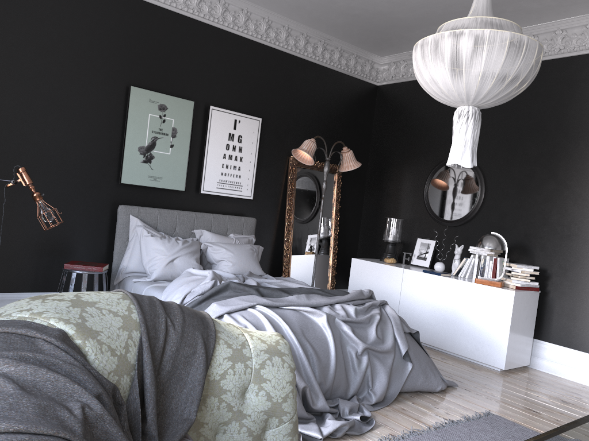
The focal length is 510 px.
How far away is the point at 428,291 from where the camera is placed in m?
6.16

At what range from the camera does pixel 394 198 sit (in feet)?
24.6

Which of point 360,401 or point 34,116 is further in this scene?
point 34,116

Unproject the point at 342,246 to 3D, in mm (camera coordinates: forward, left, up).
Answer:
(7794, -734, -244)

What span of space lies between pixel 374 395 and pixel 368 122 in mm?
4895

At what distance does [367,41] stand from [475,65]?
4.49 metres

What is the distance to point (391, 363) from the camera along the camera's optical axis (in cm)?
420

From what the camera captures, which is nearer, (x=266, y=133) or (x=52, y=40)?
(x=52, y=40)

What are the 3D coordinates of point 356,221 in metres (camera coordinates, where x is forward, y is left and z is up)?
(7.93, -0.97, 0.15)

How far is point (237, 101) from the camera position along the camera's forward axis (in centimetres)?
637

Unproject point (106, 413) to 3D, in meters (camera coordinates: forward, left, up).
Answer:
(1.09, 0.40, -0.39)

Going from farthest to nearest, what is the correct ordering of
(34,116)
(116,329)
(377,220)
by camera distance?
(377,220) > (34,116) > (116,329)

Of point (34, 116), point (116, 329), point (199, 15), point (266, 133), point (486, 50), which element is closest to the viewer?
point (116, 329)

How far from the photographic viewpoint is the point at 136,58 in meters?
5.53

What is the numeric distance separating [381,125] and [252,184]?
2.44 meters

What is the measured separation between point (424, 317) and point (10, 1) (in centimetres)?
548

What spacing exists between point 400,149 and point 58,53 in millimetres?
4614

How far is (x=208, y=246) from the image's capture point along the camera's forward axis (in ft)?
18.9

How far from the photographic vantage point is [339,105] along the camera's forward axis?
7.45 m

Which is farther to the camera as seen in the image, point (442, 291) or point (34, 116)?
point (442, 291)

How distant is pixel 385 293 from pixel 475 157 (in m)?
3.69

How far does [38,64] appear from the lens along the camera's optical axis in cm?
495

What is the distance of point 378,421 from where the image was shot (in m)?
3.72
